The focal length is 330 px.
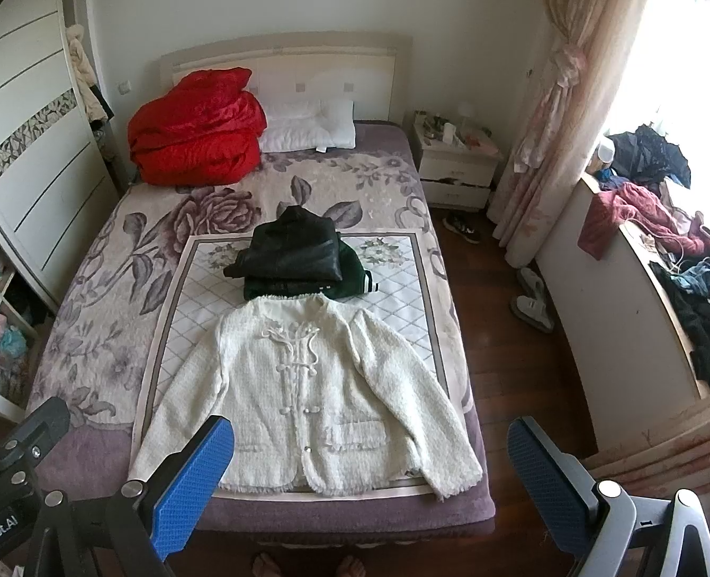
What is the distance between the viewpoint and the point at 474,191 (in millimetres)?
3135

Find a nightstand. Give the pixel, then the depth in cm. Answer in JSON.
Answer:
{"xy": [456, 161], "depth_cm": 286.5}

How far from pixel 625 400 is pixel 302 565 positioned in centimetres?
224.0

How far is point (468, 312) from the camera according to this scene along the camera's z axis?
250.7cm

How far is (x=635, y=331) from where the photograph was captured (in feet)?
4.933

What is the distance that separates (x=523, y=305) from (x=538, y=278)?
0.413 meters

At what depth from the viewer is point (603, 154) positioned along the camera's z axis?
77.07 inches

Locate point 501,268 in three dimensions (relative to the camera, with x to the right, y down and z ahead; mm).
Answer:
(1312, -209, 2839)

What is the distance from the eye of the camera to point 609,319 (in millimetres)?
1782

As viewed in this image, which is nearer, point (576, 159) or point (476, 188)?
point (576, 159)

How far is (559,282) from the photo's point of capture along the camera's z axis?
96.08 inches

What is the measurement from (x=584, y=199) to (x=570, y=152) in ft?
1.266

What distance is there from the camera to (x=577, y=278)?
2.200 meters

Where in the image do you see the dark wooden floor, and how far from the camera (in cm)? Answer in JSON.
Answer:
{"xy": [511, 357], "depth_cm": 225.7}

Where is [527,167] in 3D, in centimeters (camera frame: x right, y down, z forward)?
(138.5, -105.3, 239.3)

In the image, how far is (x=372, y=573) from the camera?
1.376 meters

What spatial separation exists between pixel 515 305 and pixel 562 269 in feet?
1.739

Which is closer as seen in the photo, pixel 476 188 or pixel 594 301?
pixel 594 301
